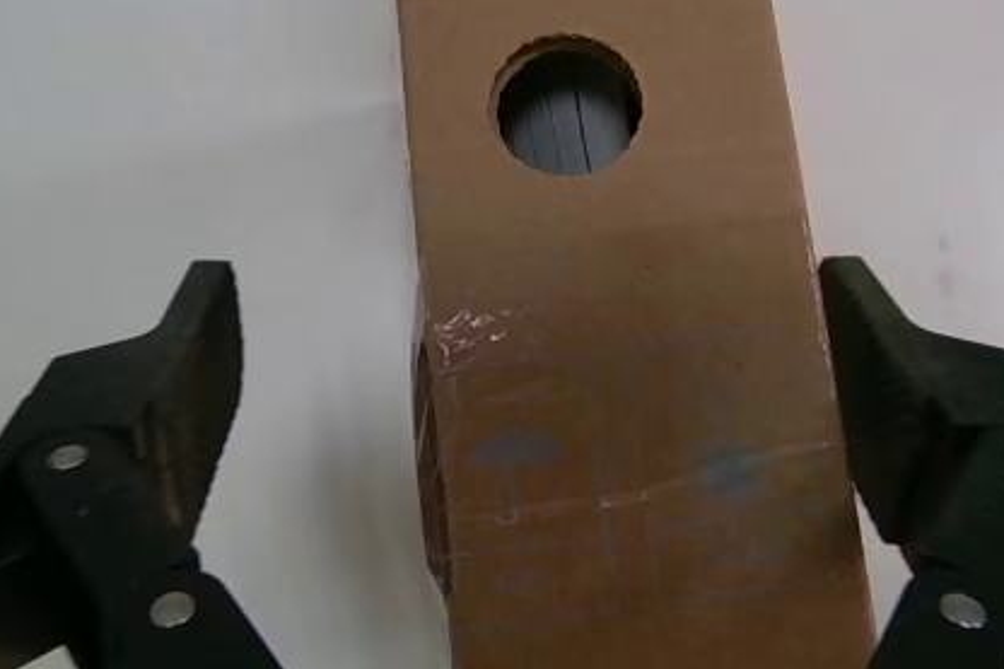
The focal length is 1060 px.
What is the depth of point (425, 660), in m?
0.35
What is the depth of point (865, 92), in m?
0.39
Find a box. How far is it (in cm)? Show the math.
Position in the image: (638, 498)
Edges: (417, 235), (796, 177)
Size in pixels = √((796 - 417)² + (235 - 177)²) = 383 px
Actual size ≈ 4.8 cm
Distance from the camera = focal length × actual size / size in pixels = 1060 × 4.8 / 383 = 13.3 cm
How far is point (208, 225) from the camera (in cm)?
37.7
